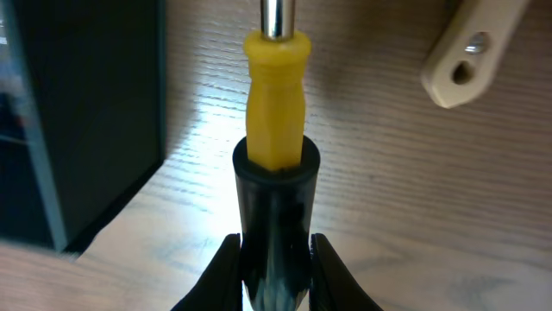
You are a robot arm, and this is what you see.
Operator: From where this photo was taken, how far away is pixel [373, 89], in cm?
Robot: 14.6 cm
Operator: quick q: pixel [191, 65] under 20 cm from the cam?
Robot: yep
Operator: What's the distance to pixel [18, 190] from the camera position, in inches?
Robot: 5.3 in
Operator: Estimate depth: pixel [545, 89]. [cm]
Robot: 13.6 cm
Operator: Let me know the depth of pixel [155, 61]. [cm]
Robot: 14.5 cm
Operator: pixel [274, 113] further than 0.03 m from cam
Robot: yep
